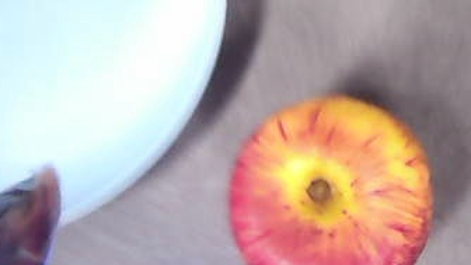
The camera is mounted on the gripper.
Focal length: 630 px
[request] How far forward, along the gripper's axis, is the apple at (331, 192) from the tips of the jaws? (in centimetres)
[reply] 5.2 centimetres
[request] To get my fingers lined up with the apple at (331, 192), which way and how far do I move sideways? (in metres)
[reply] 0.016 metres to the right
